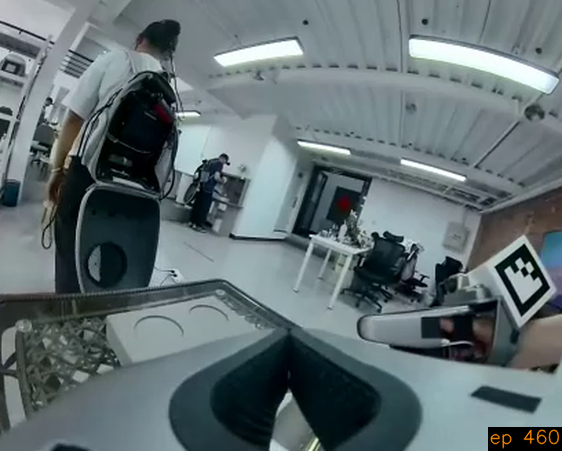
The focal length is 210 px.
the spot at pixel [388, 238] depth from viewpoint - 3.1 metres.
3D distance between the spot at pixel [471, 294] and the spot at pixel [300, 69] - 3.1 metres.
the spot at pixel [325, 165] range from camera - 4.8 metres.
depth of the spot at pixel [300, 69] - 2.4 metres.
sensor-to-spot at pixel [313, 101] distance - 3.2 metres.
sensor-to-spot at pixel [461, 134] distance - 2.3 metres.
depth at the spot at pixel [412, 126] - 2.7 metres.
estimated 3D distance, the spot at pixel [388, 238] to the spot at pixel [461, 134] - 2.0 metres.
